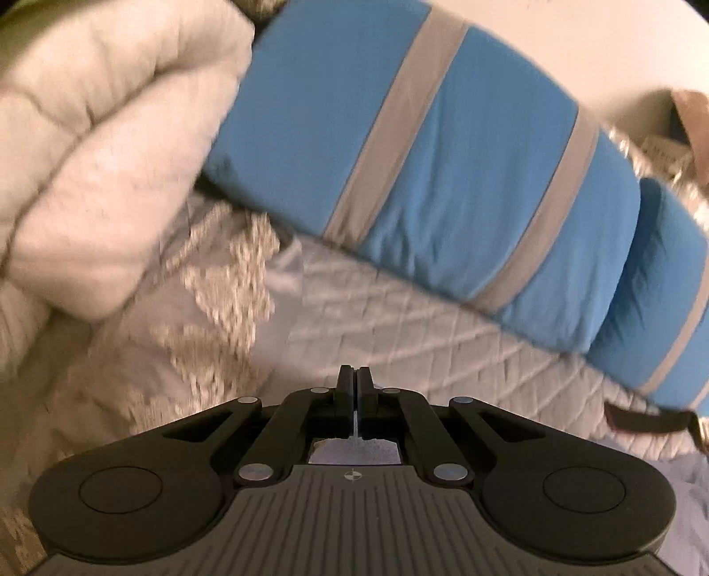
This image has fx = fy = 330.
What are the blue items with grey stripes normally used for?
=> They appear to be pillows or cushions, which are normally used to support the head or body while resting.
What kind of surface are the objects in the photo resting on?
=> They are resting on a grey quilted fabric cover, which appears to be on a bed.
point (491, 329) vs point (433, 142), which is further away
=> point (491, 329)
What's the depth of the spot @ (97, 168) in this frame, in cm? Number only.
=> 17.9
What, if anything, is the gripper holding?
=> The gripper does not appear to be holding anything, as its fingers are closed together.
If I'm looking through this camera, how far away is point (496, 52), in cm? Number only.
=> 28.9
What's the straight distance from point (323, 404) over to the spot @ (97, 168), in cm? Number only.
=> 24.4
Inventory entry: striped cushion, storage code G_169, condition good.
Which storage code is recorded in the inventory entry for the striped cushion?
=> G_169
